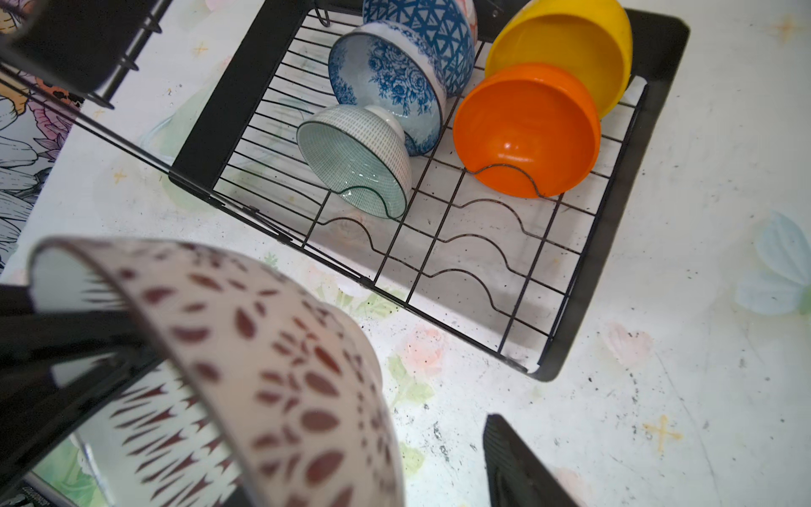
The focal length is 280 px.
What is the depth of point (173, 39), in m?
0.46
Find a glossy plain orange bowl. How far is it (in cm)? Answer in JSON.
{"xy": [528, 122], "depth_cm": 24.1}
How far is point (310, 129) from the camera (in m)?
0.24
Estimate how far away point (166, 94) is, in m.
0.43
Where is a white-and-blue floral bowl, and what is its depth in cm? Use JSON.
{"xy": [384, 64], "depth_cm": 28.2}
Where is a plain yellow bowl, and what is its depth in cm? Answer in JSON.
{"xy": [567, 34], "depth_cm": 21.5}
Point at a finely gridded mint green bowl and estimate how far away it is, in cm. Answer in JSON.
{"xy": [361, 167], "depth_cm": 29.2}
